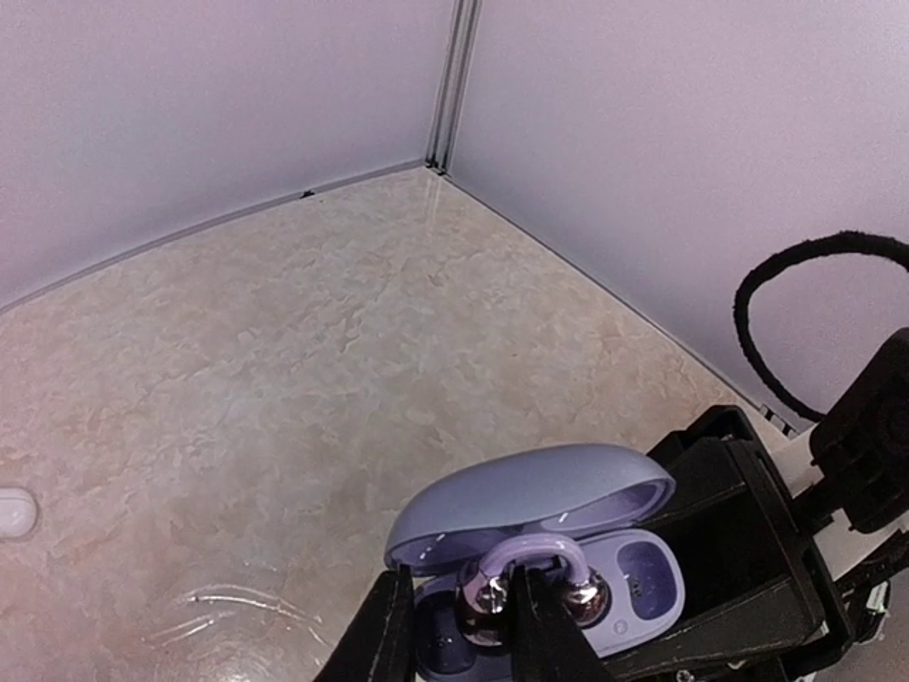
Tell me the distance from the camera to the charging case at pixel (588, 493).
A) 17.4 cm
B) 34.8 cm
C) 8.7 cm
C
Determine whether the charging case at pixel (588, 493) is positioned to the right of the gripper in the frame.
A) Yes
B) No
A
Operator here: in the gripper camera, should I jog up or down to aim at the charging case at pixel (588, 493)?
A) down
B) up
B
